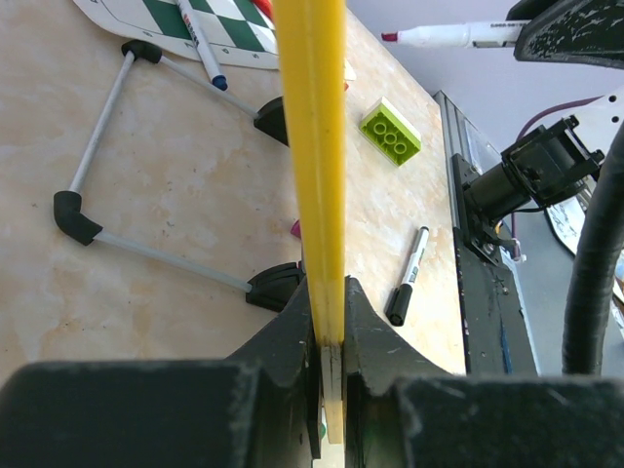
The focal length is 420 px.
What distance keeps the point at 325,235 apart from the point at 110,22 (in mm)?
281

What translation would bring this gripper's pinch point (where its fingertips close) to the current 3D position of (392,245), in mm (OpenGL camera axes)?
(66, 9, -226)

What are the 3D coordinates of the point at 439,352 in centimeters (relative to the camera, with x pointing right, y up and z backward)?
(10.4, -9.6, -33.8)

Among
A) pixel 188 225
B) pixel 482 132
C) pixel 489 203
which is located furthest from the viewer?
pixel 482 132

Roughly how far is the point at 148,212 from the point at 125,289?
0.047 metres

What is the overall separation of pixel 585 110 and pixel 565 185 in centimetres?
8.4

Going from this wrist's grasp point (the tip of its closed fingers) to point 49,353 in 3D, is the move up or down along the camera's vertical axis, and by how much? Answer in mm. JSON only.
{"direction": "down", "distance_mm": 26}

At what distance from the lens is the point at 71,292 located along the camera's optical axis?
0.179 m

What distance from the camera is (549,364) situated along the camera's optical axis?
465 mm

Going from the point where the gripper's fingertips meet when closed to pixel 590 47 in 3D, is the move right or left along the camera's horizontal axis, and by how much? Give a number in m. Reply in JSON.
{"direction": "right", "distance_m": 0.109}

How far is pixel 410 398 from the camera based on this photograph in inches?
1.55

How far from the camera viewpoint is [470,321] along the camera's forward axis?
39.6 centimetres

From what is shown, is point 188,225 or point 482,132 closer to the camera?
point 188,225

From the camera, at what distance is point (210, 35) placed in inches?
13.64

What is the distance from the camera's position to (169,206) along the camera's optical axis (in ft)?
0.770

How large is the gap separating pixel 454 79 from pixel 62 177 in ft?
2.399

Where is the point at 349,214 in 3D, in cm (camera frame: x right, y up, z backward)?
(3.2, 1.6, -35.5)

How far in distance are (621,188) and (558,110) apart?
2.485 feet

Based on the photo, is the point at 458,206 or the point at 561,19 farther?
the point at 458,206

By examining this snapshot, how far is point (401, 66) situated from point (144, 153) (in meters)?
0.559

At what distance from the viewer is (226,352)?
21.2 centimetres

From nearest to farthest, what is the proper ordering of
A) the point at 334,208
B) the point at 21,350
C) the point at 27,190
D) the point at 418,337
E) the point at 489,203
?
the point at 334,208 → the point at 21,350 → the point at 27,190 → the point at 418,337 → the point at 489,203

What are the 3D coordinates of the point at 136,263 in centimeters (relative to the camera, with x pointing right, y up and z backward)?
(-8.4, -1.4, -20.4)

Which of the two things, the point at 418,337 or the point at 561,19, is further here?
the point at 418,337

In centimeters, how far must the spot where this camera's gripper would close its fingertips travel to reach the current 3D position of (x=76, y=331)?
10.6

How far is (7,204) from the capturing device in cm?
18.0

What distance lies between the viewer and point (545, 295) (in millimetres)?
579
